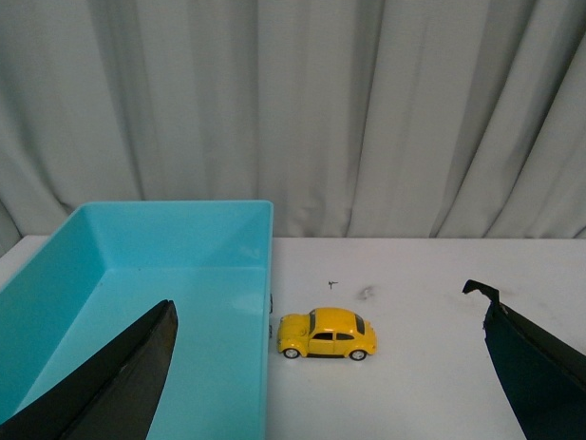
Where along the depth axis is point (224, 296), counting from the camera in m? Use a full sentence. Measured from the camera, point (224, 296) is 0.471 m away.
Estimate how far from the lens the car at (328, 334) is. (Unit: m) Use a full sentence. From the viewpoint of this photo, the car at (328, 334) is 0.382 m away.
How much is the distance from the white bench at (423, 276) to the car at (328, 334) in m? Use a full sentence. The Euclidean distance from the white bench at (423, 276) to the car at (328, 334) measures 0.202 m.
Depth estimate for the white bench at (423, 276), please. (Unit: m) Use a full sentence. The camera sees the white bench at (423, 276) at a depth of 0.519 m.
